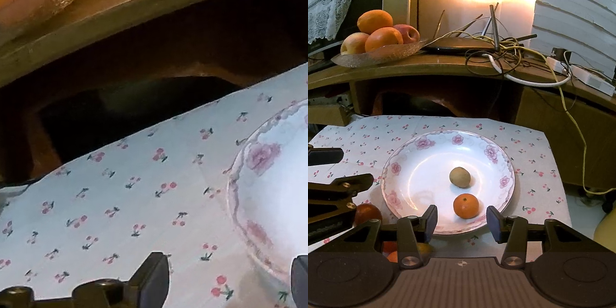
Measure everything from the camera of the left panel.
Which one is more in the foreground, pixel (248, 238) or pixel (210, 133)? Return JSON. -> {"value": "pixel (248, 238)"}
How far apart, point to point, are pixel (248, 238) and pixel (222, 304), in inches? Return JSON. -> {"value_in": 1.8}
How much distance separates the camera from pixel (306, 150), in inches? Return JSON. -> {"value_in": 11.3}
Pixel (109, 106) nearer to the lens than pixel (171, 190)? Return JSON. -> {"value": false}
Guess how far pixel (172, 30) is from the lens. (Unit: inches) Return JSON. -> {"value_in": 17.4}
